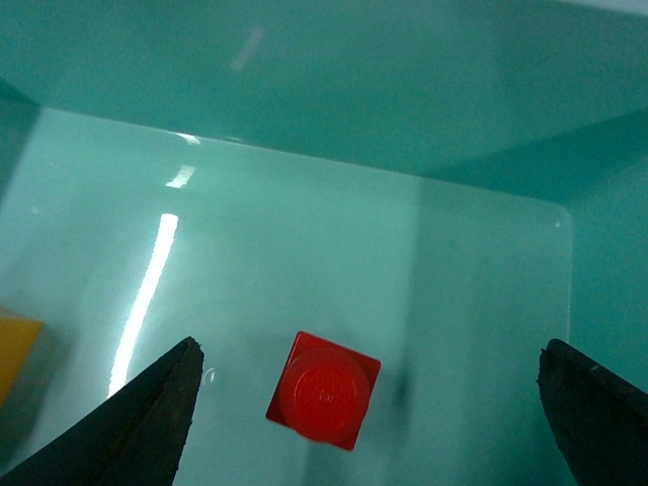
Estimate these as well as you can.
Input: Turn this photo 90° to the right: does the yellow brick at 18,348 end up above or below the red block at 324,389?
Output: above
Input: In the image, which direction should the yellow brick at 18,348 be nudged to increase its distance from the red block at 324,389, right or left?
Output: left
